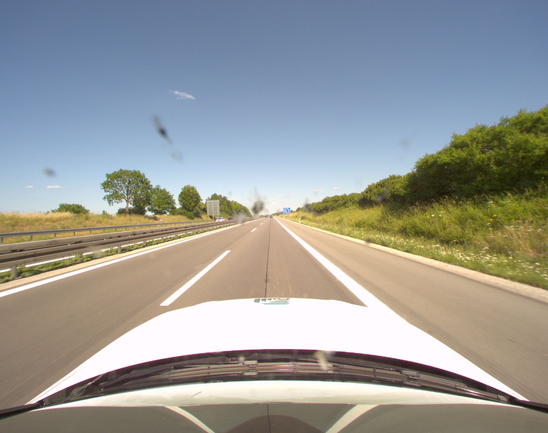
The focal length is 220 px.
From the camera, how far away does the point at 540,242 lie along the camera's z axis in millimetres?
7042

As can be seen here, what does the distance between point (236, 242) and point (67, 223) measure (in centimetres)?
2605

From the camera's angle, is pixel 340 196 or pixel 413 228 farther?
pixel 340 196

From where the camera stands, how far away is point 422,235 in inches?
471

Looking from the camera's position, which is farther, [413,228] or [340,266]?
[413,228]

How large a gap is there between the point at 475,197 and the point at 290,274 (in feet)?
37.6

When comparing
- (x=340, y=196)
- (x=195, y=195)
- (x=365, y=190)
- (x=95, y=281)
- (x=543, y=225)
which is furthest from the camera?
(x=195, y=195)

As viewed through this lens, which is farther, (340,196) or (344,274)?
(340,196)

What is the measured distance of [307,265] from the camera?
22.0 ft

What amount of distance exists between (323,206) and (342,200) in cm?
416

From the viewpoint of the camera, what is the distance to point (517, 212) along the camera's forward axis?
8.51m

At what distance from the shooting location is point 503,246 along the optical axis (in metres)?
7.45

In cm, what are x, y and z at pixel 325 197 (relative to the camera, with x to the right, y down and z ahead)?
(1091, -402, 4831)

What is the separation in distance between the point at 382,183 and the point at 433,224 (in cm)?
1517

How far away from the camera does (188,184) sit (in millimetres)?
65837

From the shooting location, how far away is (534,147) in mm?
8883

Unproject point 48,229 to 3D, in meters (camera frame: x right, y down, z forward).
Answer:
(-23.71, 1.39, 22.86)

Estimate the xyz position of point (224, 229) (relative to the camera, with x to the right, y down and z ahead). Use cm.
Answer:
(-575, 146, 2575)

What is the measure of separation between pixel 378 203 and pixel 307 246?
1679 centimetres

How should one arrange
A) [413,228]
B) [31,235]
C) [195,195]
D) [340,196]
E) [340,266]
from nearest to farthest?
[340,266]
[413,228]
[31,235]
[340,196]
[195,195]

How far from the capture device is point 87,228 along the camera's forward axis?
23.8m

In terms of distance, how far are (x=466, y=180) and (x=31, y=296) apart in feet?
58.6

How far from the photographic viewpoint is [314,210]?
4954 centimetres
